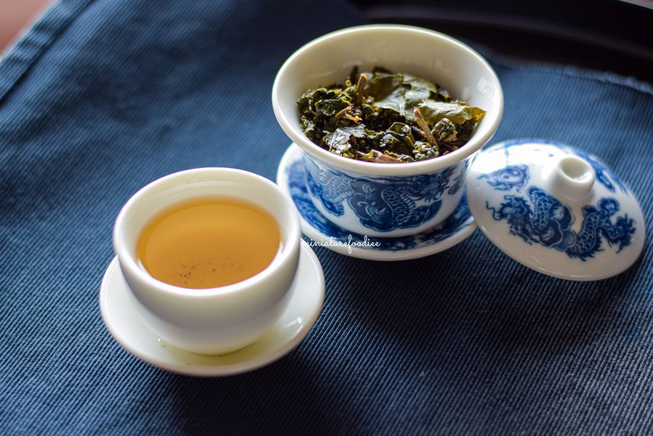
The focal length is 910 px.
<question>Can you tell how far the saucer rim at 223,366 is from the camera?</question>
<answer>337 mm</answer>
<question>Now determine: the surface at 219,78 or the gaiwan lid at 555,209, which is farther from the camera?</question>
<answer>the surface at 219,78</answer>
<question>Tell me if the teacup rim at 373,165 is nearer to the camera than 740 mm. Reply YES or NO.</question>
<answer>YES</answer>
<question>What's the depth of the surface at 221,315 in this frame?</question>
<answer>324 mm</answer>
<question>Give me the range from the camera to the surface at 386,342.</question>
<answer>375 mm</answer>
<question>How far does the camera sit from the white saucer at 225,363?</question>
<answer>343 mm</answer>
